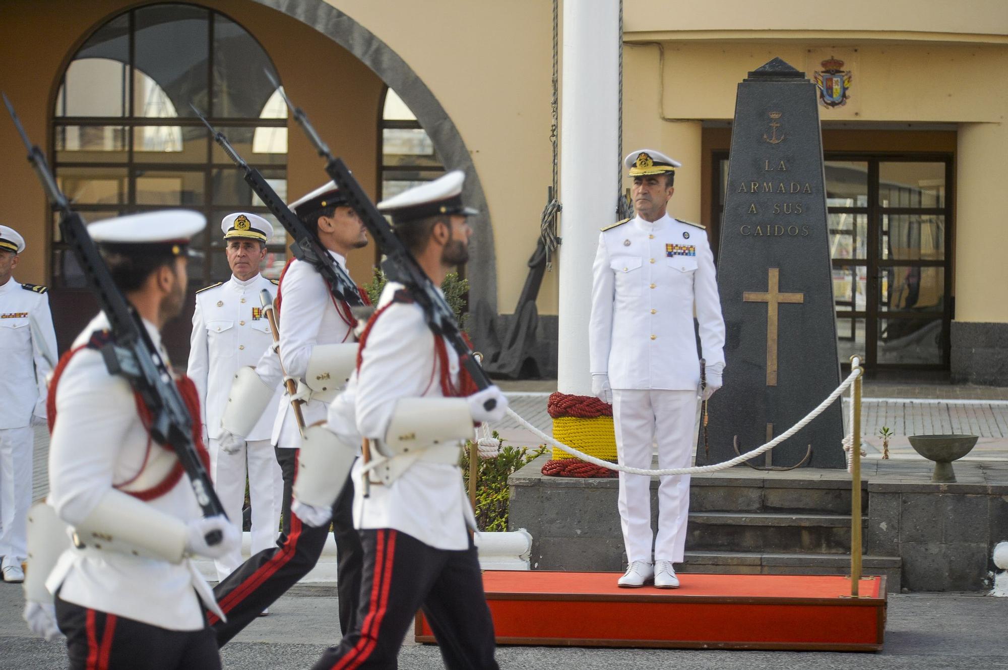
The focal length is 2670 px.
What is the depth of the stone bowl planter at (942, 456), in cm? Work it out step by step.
Edge pixels: (908, 438), (978, 438)
Real span ≈ 36.8 cm
Span in pixels = 978 - 908 = 70 px
Depth = focal length · real span / span in pixels = 2670 · 36.8 / 70 = 1403.7 cm
